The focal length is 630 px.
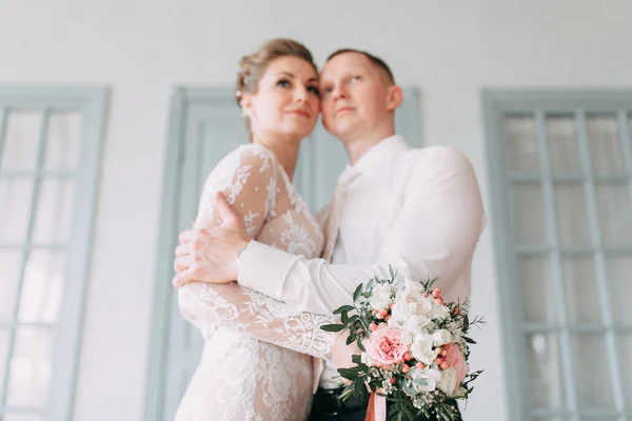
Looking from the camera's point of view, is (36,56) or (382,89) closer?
(382,89)

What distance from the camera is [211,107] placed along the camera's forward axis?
359 centimetres

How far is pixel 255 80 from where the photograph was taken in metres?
1.96

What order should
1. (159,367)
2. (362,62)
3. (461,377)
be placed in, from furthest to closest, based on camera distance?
(159,367), (362,62), (461,377)

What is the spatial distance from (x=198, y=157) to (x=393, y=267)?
2.22 meters

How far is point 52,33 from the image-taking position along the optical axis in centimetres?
384

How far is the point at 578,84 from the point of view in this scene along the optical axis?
3666mm

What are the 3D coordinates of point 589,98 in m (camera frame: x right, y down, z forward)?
(1.57, -0.64, 3.61)

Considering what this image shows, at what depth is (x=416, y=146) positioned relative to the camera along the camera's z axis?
3.46 meters

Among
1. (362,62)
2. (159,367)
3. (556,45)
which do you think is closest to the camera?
(362,62)

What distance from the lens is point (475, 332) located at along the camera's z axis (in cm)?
316

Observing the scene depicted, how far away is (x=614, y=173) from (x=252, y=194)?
8.86 ft

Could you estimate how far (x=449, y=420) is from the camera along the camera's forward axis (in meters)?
1.25

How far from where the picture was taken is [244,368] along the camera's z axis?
146cm

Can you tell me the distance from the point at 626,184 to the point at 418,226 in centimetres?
253

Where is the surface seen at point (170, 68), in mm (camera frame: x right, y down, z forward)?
(-859, -834, 3705)

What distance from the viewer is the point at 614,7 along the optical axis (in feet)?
12.7

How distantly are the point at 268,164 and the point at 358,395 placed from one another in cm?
67

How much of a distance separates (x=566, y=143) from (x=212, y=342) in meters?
2.73

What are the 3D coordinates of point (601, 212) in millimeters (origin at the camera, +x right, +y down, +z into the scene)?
(1587, 9, 3494)

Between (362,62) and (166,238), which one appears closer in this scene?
(362,62)

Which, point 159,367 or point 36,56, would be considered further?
point 36,56

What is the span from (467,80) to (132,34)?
2017mm
